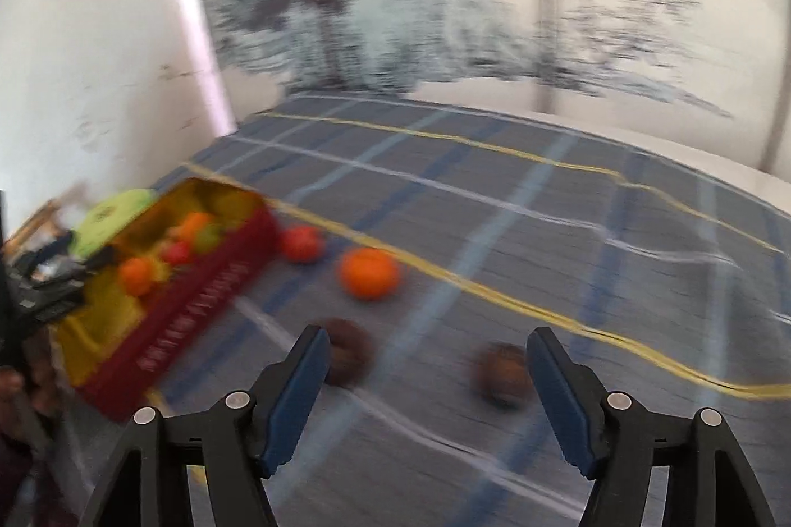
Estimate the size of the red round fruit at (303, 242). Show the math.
Actual size ≈ 3.1 cm
Edge pixels: (303, 225), (303, 263)
Size in the image = 263 − 225 = 38 px
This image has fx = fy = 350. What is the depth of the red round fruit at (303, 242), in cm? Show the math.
Distance = focal length × actual size ÷ size in the image = 350 × 3.1 ÷ 38 = 28.6 cm
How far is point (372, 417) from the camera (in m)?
0.18
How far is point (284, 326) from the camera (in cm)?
23.1
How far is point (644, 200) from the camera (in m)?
0.31
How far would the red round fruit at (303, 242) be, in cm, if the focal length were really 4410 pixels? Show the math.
Distance = focal length × actual size ÷ size in the image = 4410 × 3.1 ÷ 38 = 359.8 cm
